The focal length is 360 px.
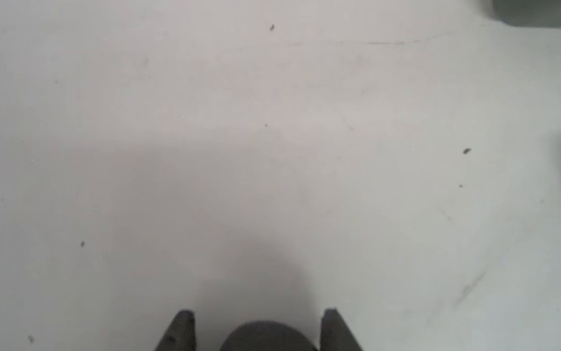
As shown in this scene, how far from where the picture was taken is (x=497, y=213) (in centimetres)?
11.5

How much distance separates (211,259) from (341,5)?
0.081 m

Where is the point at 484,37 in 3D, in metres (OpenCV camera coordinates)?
(0.064, -0.041, 0.115)

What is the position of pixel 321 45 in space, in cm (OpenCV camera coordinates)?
(1.2, -3.7, 10.7)

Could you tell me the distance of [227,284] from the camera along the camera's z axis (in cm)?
10.5

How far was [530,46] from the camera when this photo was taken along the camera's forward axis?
117 mm

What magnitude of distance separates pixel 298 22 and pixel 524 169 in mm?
81

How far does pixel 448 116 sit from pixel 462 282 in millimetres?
46

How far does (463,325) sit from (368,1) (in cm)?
9.4

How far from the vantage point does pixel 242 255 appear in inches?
4.16

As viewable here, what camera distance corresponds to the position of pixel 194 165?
10.3 cm

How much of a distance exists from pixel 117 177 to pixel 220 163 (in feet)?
0.095

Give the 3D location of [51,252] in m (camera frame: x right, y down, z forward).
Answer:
(-0.062, 0.019, 0.098)

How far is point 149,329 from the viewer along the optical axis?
10.2 centimetres

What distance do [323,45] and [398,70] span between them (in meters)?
0.024

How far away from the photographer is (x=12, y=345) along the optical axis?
0.097 m

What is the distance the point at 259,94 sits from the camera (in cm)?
10.5

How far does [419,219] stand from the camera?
0.368ft
